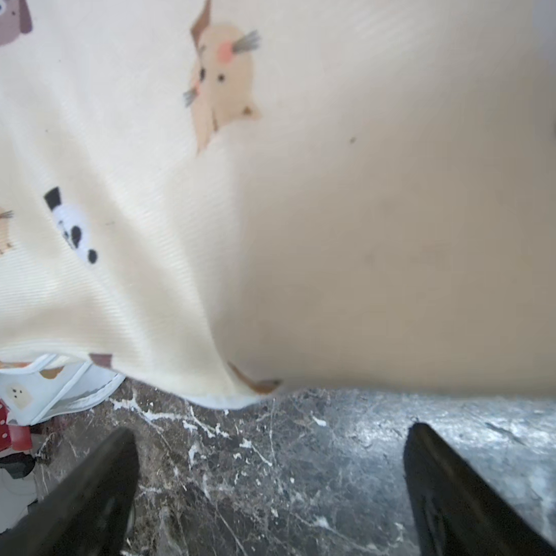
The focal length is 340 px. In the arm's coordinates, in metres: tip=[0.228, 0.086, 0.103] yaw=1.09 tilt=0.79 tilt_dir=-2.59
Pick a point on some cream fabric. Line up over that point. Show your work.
Cream fabric: pixel (153, 157)
Where the gripper would land: (400, 345)
Gap right in the image ≈ -0.058 m
Gap up in the image ≈ 0.079 m
Image right, in the arm's axes = (cos(yaw), sin(yaw)) = (cos(1.09), sin(1.09)) = (0.462, 0.887)
Image up, in the arm's axes = (-sin(yaw), cos(yaw)) = (-0.887, 0.462)
Move = gap right × image right + gap up × image up = -0.058 × (0.462, 0.887) + 0.079 × (-0.887, 0.462) = (-0.097, -0.015) m
Target = tip + move = (0.228, 0.086) + (-0.097, -0.015) = (0.131, 0.071) m
Length of the move = √((-0.097)² + (-0.015)²) = 0.098 m
Lined up before moving (within 0.02 m)? 0.098 ≥ 0.02, so no
